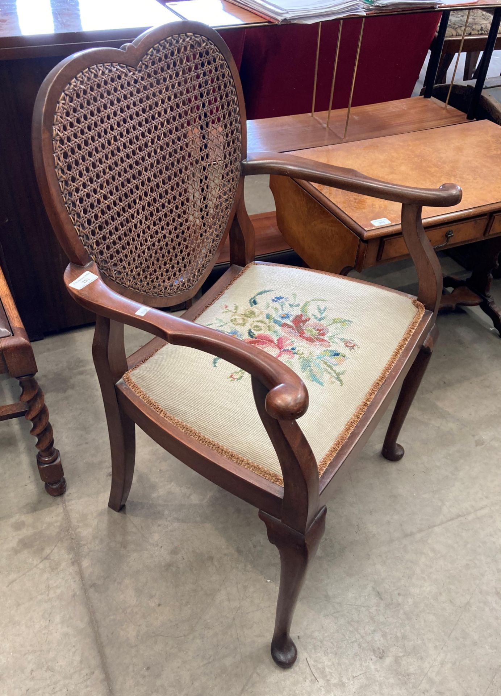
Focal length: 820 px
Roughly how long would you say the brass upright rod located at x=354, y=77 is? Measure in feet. 1.0
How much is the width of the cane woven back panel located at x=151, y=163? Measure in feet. 1.4
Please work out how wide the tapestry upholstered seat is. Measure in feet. 1.6
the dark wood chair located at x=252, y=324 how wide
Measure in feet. 2.2
